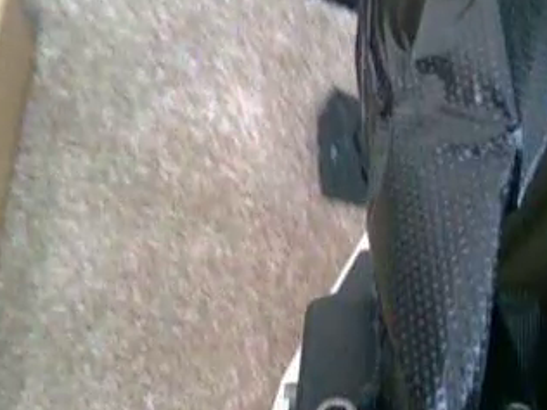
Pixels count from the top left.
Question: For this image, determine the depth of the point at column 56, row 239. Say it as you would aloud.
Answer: thirty-four centimetres

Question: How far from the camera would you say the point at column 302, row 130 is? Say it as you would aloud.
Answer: thirty-nine centimetres

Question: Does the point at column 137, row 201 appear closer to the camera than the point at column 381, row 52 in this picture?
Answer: no

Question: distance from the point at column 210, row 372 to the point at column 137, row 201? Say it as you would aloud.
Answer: nine centimetres

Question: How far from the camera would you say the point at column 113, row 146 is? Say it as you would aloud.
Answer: thirty-six centimetres

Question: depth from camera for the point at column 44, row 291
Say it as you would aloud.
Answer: thirty-three centimetres

